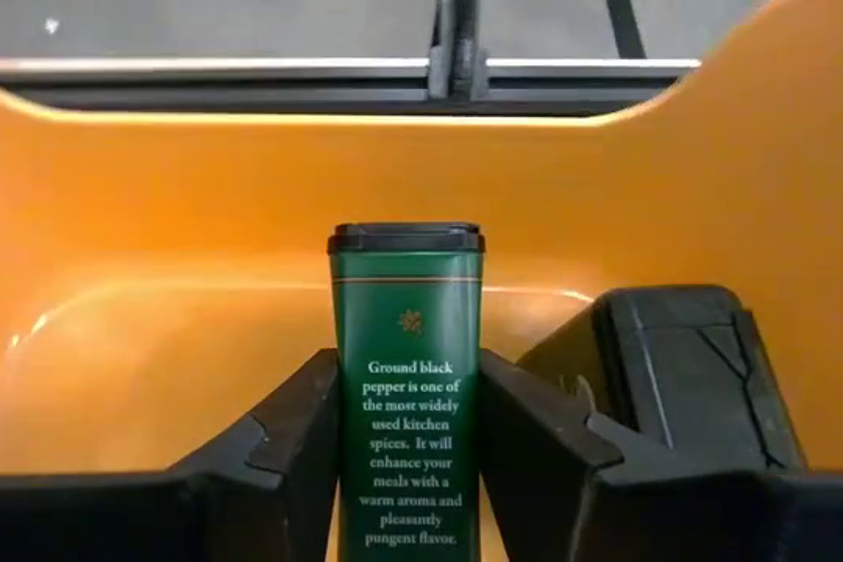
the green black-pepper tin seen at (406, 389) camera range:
0.09 metres
